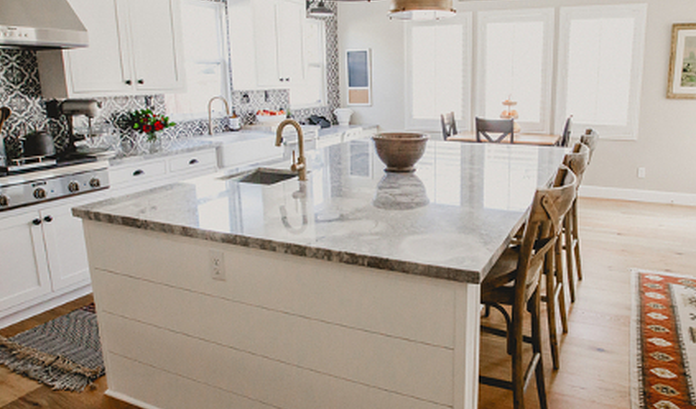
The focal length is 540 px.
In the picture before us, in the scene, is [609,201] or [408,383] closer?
[408,383]

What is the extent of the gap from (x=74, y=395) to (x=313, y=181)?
58.7 inches

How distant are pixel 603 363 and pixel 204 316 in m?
1.96

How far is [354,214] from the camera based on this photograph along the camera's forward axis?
206 cm

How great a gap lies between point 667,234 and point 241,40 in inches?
178

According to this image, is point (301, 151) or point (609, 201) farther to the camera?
point (609, 201)

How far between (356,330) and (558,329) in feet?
5.80

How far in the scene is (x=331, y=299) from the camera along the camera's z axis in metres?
1.78

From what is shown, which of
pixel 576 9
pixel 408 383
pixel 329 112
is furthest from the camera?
pixel 329 112

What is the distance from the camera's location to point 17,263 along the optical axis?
3458mm

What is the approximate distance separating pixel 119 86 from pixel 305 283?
3.15m

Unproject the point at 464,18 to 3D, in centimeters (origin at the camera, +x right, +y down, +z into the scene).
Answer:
(145, -228, 664)

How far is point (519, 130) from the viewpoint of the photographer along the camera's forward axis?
6.21 m

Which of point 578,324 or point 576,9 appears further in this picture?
point 576,9

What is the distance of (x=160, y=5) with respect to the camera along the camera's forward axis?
4584mm

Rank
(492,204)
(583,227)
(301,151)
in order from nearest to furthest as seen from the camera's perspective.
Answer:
(492,204)
(301,151)
(583,227)

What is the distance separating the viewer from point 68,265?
374 centimetres

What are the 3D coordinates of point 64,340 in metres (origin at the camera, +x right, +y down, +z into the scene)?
(-1.56, 0.77, 3.22)

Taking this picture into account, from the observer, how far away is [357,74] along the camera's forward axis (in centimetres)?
751

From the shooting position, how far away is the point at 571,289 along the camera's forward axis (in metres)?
3.36

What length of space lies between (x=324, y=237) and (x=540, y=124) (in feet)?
17.5

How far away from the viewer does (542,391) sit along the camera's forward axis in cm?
220

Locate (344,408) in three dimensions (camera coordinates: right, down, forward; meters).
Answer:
(-0.01, 0.70, 1.85)
